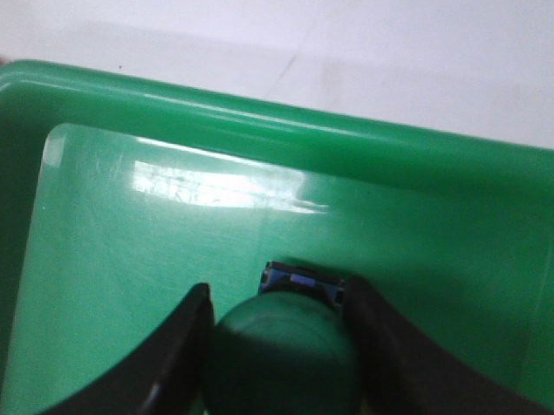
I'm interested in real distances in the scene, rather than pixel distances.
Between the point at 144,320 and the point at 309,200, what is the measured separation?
0.089 metres

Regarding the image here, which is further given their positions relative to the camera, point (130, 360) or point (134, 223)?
point (134, 223)

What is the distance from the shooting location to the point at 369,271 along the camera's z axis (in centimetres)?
17.4

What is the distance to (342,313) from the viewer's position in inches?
4.61

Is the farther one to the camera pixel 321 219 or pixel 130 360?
pixel 321 219

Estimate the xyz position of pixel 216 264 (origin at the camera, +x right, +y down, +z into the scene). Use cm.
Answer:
(-2.6, 2.4, 18.4)

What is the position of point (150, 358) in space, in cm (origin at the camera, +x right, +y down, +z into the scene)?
(-2.3, 2.7, 7.9)

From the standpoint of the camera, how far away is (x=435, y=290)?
0.560 ft

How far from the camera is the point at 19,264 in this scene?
193 mm

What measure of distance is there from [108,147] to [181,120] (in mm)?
47

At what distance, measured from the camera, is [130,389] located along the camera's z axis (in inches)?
2.73

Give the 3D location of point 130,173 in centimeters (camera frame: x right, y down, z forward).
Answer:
(-6.4, -1.5, 18.8)

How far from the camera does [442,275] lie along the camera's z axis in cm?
17.0

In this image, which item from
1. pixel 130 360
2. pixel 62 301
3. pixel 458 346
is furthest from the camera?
pixel 62 301

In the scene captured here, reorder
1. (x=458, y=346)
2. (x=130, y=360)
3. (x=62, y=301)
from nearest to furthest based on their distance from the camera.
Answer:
(x=130, y=360) → (x=458, y=346) → (x=62, y=301)

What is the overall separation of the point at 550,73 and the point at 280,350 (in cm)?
14.8

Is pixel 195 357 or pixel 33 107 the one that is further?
pixel 33 107

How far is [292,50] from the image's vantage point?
17.6cm

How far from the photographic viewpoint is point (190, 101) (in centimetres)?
15.7

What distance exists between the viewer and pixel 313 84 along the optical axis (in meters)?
0.175

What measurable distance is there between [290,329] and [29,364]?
0.529 feet

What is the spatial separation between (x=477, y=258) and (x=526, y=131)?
51mm

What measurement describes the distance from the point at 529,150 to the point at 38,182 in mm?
196
